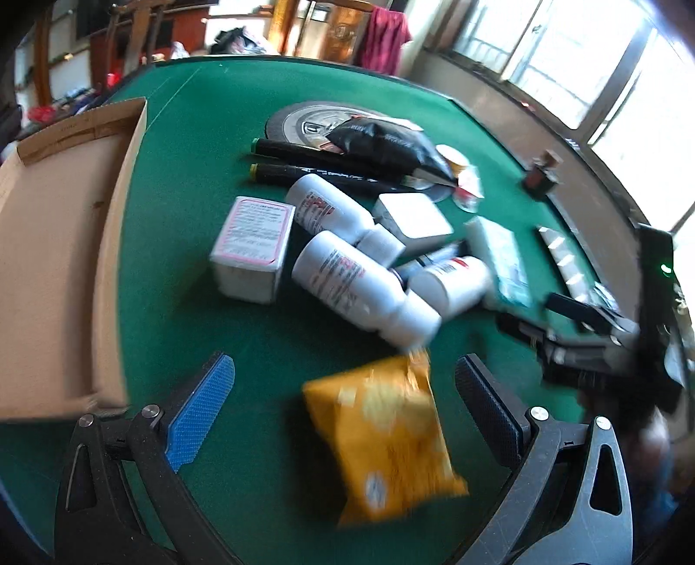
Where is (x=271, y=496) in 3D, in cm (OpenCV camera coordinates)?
(-3.5, 10.2, 9.5)

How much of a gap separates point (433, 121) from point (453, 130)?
0.145ft

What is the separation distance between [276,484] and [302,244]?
0.147 m

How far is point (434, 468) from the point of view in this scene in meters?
0.097

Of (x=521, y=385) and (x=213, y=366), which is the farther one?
(x=521, y=385)

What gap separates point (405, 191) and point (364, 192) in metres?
0.041

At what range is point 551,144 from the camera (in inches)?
35.11

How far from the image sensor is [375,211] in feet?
0.660

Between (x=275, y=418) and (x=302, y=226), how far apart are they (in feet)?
0.403

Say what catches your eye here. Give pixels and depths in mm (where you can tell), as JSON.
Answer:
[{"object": "box", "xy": [57, 261]}, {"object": "yellow packet", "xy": [385, 439], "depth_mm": 101}, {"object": "bench", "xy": [196, 196], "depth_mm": 176}]

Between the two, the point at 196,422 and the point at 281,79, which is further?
the point at 281,79

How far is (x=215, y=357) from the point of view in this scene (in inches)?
3.81

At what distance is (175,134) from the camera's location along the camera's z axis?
8.38 inches

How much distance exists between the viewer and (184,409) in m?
0.067

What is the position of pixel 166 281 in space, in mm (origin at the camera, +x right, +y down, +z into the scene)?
(-108, -2, 137)

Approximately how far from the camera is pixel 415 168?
218 millimetres

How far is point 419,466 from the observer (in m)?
0.097
